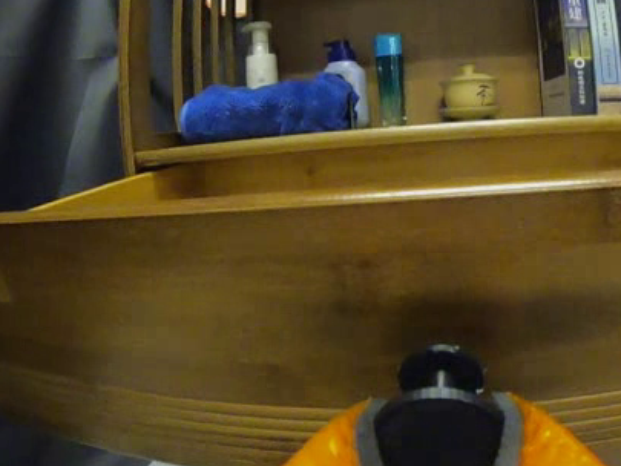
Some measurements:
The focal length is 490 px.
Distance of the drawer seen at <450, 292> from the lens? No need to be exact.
0.14 metres
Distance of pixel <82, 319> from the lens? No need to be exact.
0.19 metres
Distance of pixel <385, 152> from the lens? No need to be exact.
0.42 metres
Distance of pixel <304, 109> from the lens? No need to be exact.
0.48 metres
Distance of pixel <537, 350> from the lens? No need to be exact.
0.14 metres
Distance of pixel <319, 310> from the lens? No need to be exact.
0.16 metres
